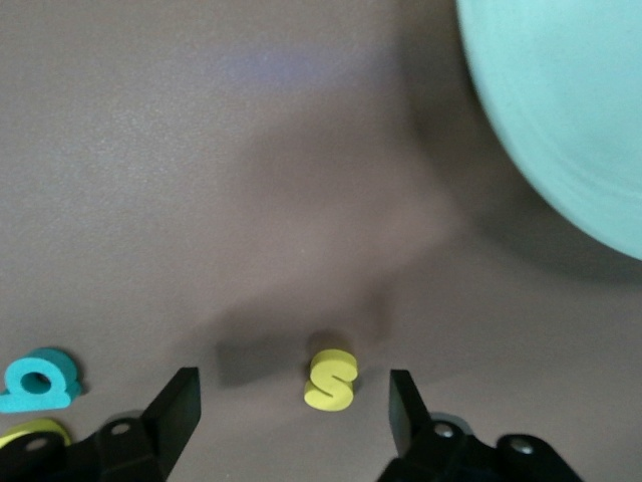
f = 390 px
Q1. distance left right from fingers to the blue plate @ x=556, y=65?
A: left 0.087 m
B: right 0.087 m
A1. B

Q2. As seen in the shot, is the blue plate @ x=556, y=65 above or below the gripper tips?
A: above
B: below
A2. A

